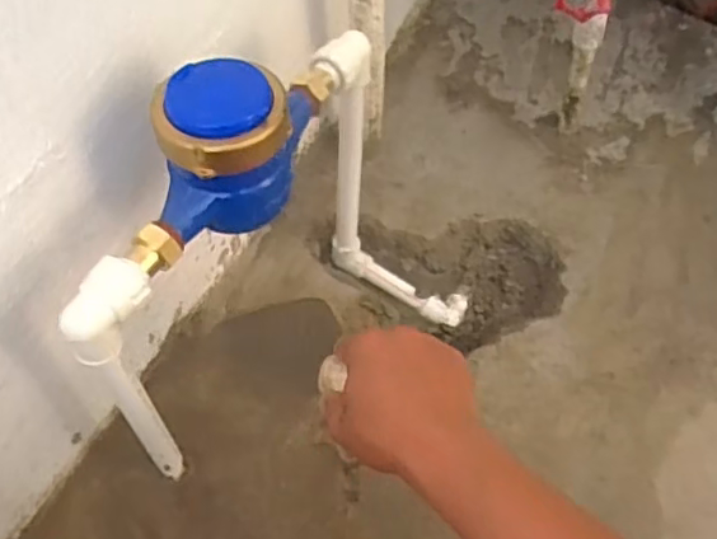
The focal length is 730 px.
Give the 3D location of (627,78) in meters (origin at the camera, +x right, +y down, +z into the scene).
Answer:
(0.326, -0.232, 0.886)

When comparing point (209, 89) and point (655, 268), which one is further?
point (655, 268)

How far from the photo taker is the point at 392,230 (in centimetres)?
76.7

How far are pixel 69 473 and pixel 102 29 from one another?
0.362 meters

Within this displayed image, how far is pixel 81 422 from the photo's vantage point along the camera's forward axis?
594 millimetres

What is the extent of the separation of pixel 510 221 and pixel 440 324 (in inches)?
5.35

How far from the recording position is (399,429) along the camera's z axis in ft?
1.362

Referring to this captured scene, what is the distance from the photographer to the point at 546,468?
622mm

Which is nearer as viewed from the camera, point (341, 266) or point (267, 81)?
point (267, 81)

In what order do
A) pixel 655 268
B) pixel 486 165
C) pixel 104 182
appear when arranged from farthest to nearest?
pixel 486 165 > pixel 655 268 > pixel 104 182

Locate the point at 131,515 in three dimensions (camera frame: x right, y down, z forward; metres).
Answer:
(-0.182, 0.197, 0.585)

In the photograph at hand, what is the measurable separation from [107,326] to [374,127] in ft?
1.366

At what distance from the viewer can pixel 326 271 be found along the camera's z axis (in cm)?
73.2

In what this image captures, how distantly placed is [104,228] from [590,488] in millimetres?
441

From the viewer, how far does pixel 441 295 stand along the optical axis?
30.19 inches

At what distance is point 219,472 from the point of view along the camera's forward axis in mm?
602

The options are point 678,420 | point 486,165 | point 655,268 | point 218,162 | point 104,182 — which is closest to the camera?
point 218,162

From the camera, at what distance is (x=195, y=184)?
44.5 centimetres

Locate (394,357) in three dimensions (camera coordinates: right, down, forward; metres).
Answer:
(0.022, 0.055, 0.454)

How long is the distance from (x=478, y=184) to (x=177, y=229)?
1.432 ft

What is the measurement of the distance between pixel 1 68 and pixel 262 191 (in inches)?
6.34

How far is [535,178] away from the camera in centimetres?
80.4

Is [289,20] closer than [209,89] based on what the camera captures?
No
